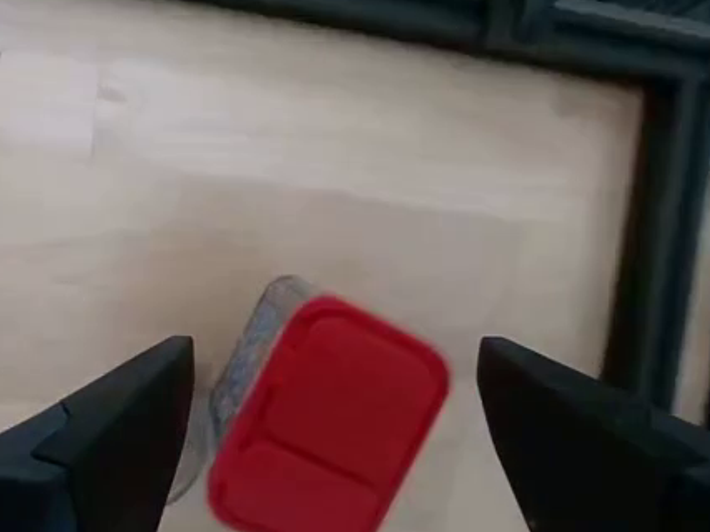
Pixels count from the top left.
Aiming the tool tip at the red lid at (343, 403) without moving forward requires 0.4cm to the right and 2.6cm down.
